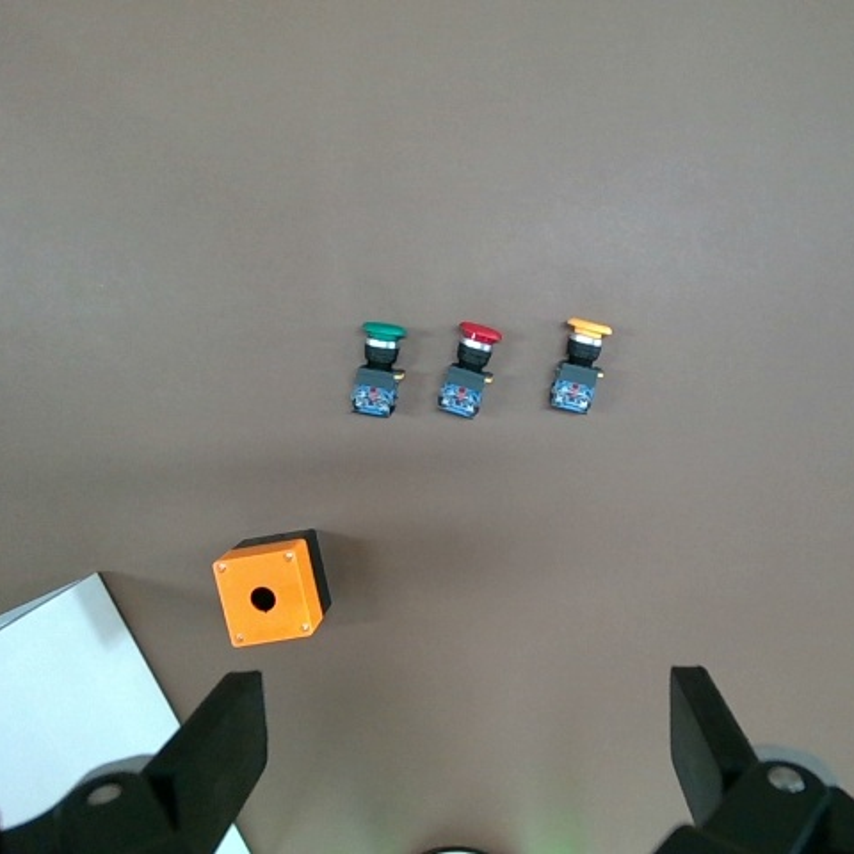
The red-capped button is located 44.0 cm from the end effector's fingertips.
